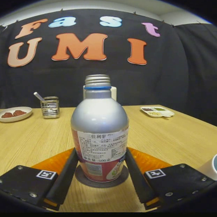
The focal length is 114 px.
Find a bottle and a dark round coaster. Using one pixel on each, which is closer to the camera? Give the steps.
Bottle: at (100, 133), depth ≈ 9.9 cm
Dark round coaster: at (84, 180), depth ≈ 13.7 cm
Depths: 9.9 < 13.7
Closer to the camera: bottle
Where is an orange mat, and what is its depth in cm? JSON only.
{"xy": [151, 161], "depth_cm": 9.6}
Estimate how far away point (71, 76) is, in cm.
63.6
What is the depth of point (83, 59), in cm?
60.8
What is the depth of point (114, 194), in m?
0.114
